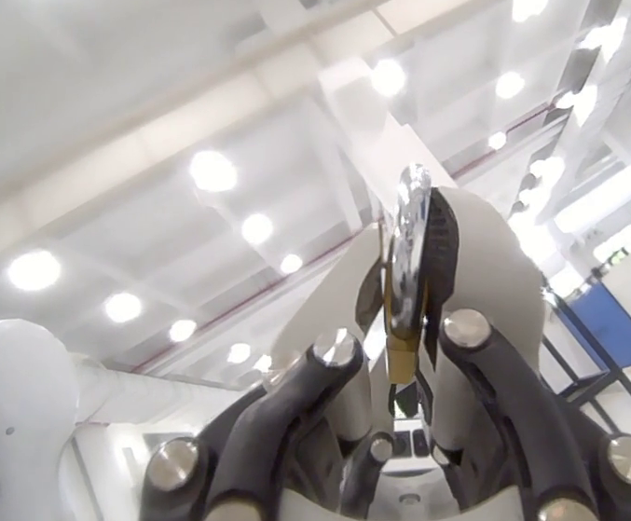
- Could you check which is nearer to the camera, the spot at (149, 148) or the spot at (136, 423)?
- The spot at (149, 148).
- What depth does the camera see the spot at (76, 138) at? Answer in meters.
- 4.1 meters.
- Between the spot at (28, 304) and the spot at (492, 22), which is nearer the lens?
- The spot at (492, 22).
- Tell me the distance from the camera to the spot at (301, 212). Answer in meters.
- 5.6 meters.
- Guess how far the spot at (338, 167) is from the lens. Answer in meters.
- 5.2 meters.
